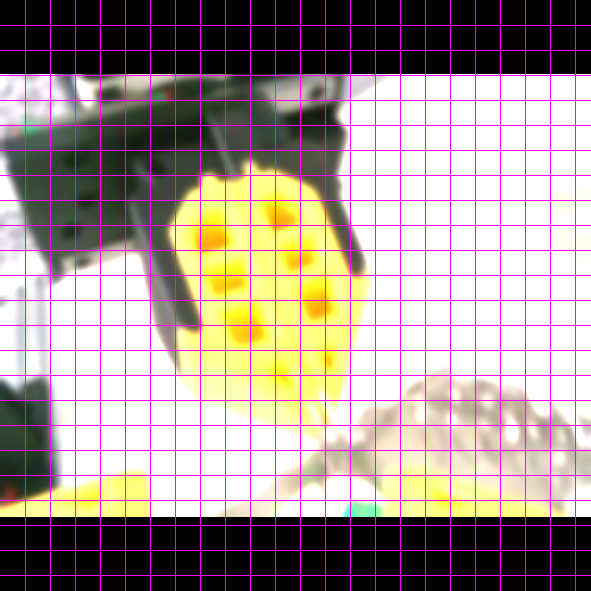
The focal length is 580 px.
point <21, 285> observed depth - 31 inches
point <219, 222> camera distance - 6 inches
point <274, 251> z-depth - 6 inches
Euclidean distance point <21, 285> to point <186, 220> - 29 inches
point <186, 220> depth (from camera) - 5 inches
